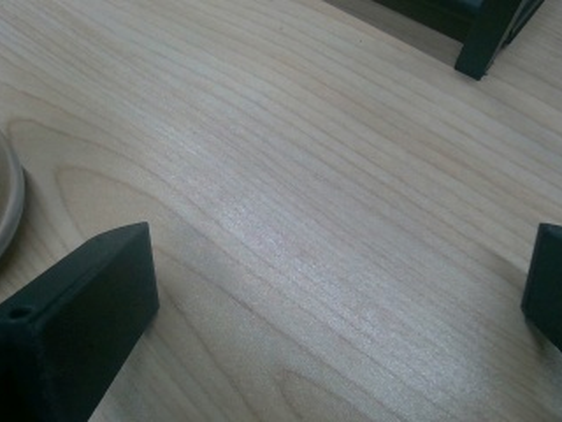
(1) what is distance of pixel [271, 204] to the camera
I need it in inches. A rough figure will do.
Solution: Approx. 5 inches.
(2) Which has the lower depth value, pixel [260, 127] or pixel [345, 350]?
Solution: Pixel [345, 350].
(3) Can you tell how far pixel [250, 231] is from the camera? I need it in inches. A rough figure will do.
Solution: Approx. 5 inches.
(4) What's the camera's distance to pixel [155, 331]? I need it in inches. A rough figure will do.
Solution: Approx. 4 inches.
